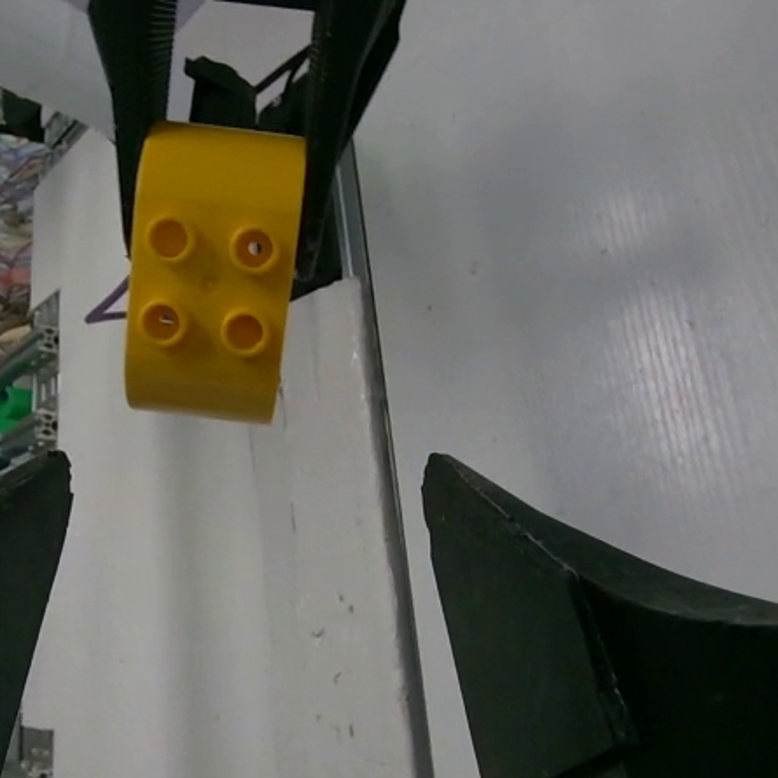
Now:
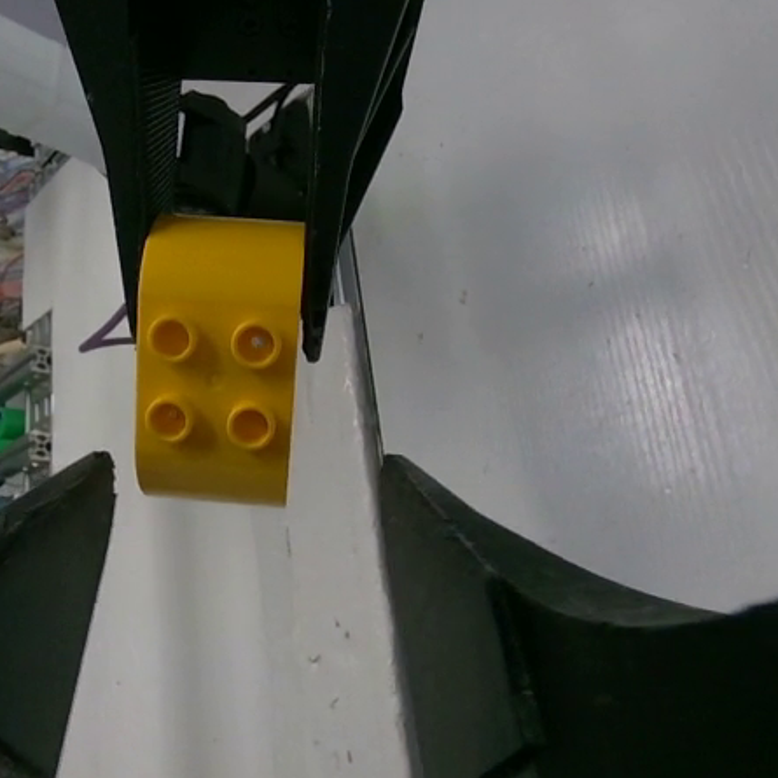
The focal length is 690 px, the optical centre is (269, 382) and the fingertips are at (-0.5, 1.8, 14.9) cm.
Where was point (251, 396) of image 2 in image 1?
[247, 302]
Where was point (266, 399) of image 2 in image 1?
[262, 306]
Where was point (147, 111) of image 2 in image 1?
[152, 6]
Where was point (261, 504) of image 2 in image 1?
[252, 420]
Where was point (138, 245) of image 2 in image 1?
[137, 145]
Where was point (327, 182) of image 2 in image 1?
[332, 92]
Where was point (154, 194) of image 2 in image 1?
[156, 95]
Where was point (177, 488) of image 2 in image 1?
[167, 402]
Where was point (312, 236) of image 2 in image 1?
[313, 147]
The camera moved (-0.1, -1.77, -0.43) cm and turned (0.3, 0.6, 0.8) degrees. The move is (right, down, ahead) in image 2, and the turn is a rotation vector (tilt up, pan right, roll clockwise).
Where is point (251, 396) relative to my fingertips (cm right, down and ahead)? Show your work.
Match in image 1: (247, 302)
Lens distortion: small
With the camera's turn undone = (247, 302) rotated by (-0.3, -0.6, -0.8) degrees = (239, 306)
Shift in y = 306 − 396 = -90 px
Pixels from centre = 306 − 382 = -76 px
Depth = (focal length × move down − pixels from centre × move ahead) / shift = (690 × (-1.77) − (-76) × (-0.43)) / (-90) = (-1221.3 − 32.68) / (-90) = -1253.98 / (-90) = 13.9 cm
Right of the camera = (x − centre x) × depth / focal length = (251 − 269) × 13.9 / 690 = -0.4 cm
Down from the camera = (y − centre y) × depth / focal length = (396 − 382) × 13.9 / 690 = 0.3 cm
Offset = (right, down, depth) − fingertips = (-0.4, 0.3, 13.9) − (-0.5, 1.8, 14.9) = (0.1, -1.5, -1.0) cm
Is that point where the fingertips would close? maybe
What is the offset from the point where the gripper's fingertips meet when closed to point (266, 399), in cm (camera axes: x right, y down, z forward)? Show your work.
Match in image 1: (262, 306)
Lens distortion: small
With the camera's turn undone = (262, 306) rotated by (-0.3, -0.6, -0.8) degrees = (254, 310)
Shift in y = 310 − 399 = -89 px
Pixels from centre = 310 − 382 = -72 px
Depth = (focal length × move down − pixels from centre × move ahead) / shift = (690 × (-1.77) − (-72) × (-0.43)) / (-89) = (-1221.3 − 30.96) / (-89) = -1252.26 / (-89) = 14.1 cm
Right of the camera = (x − centre x) × depth / focal length = (266 − 269) × 14.1 / 690 = -0.1 cm
Down from the camera = (y − centre y) × depth / focal length = (399 − 382) × 14.1 / 690 = 0.3 cm
Offset = (right, down, depth) − fingertips = (-0.1, 0.3, 14.1) − (-0.5, 1.8, 14.9) = (0.4, -1.5, -0.8) cm
Is that point where the fingertips would close? maybe
